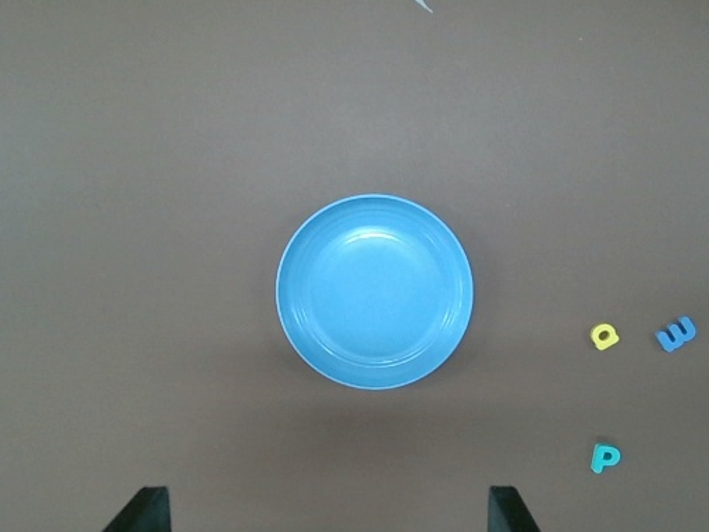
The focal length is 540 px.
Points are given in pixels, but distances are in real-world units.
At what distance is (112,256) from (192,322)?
110 millimetres

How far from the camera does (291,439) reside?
0.582 m

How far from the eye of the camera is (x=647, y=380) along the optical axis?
1.819 ft

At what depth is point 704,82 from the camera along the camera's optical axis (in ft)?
1.739

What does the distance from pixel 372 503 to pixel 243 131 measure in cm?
42.2

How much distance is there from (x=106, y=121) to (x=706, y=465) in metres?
0.732

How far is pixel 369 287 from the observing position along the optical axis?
0.560 metres

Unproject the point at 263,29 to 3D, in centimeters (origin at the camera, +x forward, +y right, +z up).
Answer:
(55.3, -9.0, 23.6)

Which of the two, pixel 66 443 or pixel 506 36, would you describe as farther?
pixel 66 443

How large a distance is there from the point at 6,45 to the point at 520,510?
65.9 cm

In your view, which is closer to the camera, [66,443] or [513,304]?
[513,304]

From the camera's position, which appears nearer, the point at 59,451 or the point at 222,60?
the point at 222,60

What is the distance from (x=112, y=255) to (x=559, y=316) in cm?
47.6

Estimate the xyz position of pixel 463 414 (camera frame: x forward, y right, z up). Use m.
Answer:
(0.569, 0.117, -0.159)

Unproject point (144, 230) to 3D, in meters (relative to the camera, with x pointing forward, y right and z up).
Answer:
(0.575, -0.222, 0.037)

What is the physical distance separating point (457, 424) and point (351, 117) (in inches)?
13.36

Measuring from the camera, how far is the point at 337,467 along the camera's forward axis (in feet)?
1.907

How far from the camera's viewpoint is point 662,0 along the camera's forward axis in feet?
1.731

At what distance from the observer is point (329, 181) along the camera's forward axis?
1.837 ft

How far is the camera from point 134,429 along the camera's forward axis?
0.592 m

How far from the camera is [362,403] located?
575 millimetres
